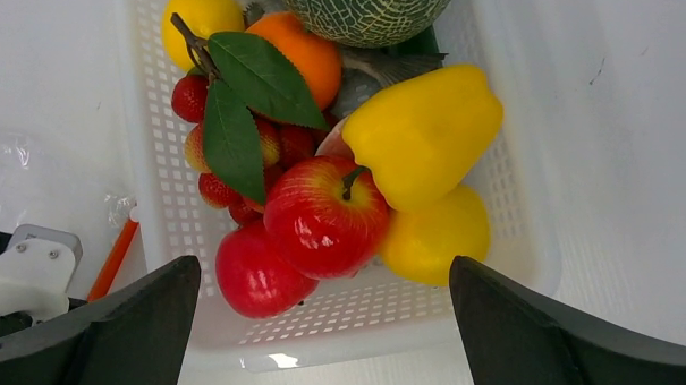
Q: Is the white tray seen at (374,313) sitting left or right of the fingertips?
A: Easy: right.
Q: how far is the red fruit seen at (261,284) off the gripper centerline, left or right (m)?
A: Should be 0.045 m left.
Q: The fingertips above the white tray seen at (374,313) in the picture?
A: Yes.
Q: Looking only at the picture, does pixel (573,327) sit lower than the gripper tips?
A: Yes.
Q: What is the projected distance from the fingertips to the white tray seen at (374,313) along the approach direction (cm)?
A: Looks like 6.0 cm.
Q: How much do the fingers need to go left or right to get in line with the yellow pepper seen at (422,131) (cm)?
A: It's 5.4 cm right.
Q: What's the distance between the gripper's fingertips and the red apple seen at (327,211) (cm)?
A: Something like 11.9 cm.
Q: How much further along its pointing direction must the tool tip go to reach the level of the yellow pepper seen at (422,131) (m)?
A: The yellow pepper seen at (422,131): 0.107 m.
